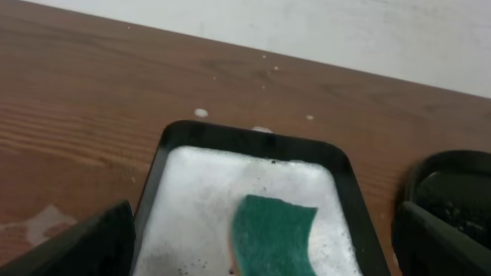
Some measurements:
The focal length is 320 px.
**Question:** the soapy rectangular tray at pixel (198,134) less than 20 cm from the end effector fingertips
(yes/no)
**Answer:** No.

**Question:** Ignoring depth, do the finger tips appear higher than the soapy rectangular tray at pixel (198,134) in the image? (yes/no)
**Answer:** No.

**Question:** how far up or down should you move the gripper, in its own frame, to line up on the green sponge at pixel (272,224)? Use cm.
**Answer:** Down by 12.3 cm.

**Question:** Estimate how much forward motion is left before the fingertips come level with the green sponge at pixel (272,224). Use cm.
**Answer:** ~11.5 cm.

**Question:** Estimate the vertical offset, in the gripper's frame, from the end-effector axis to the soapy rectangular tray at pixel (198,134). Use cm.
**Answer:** Down by 10.1 cm.

